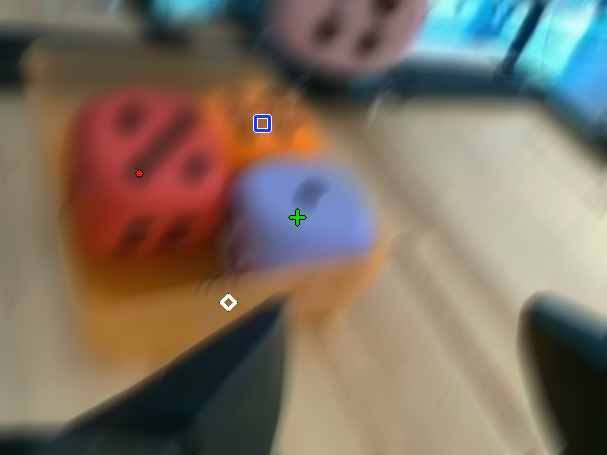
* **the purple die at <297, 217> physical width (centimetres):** 9.5
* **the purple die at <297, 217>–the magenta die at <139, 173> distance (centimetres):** 9.2
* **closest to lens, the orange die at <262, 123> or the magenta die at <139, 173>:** magenta die
